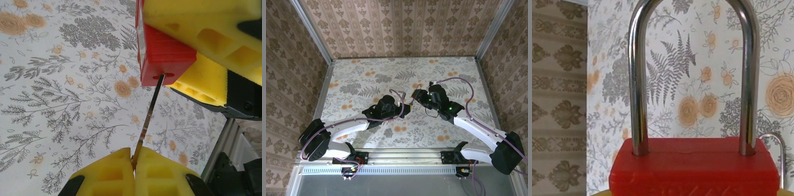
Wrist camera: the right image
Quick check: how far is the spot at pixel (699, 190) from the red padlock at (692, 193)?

The actual distance between the spot at pixel (699, 190) and the red padlock at (692, 193) is close to 0.2 centimeters.

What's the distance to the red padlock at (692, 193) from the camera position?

Looking through the camera, the red padlock at (692, 193) is about 7.3 centimeters away.

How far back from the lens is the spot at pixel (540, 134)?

The camera's distance to the spot at pixel (540, 134) comes out to 73.6 centimeters.

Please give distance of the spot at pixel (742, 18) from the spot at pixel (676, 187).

The spot at pixel (742, 18) and the spot at pixel (676, 187) are 4.1 centimeters apart.

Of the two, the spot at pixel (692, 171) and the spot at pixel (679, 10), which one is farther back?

For the spot at pixel (692, 171) versus the spot at pixel (679, 10), the deeper object is the spot at pixel (679, 10).

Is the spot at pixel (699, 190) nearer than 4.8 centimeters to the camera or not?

No.

